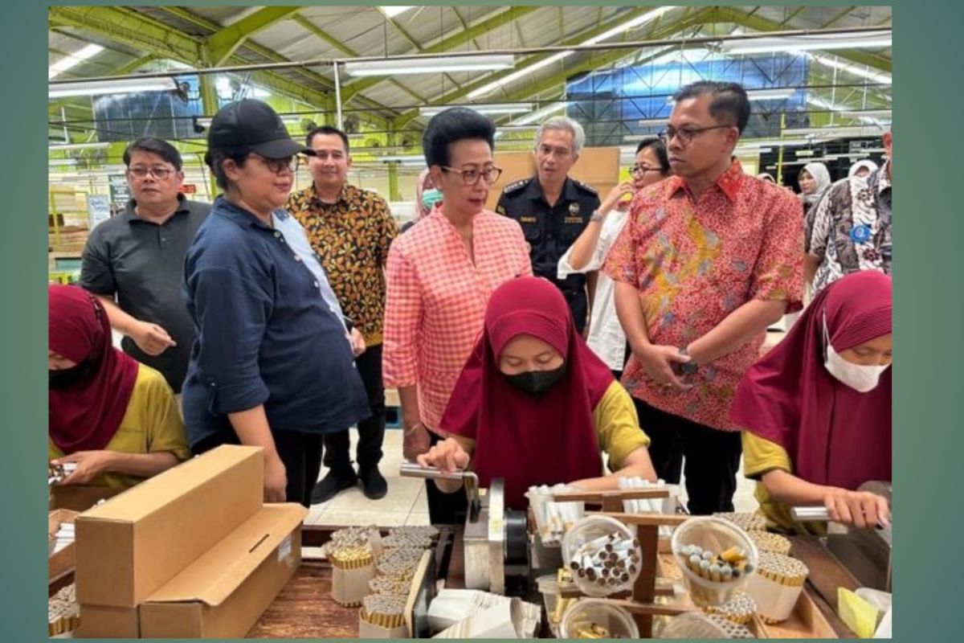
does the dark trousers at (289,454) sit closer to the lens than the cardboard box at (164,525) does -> nope
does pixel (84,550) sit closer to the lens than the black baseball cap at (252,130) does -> yep
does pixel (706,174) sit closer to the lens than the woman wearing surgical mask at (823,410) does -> nope
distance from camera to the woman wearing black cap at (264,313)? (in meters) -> 1.830 m
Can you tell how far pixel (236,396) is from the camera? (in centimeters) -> 177.8 cm
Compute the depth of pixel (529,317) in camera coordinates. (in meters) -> 1.764 m
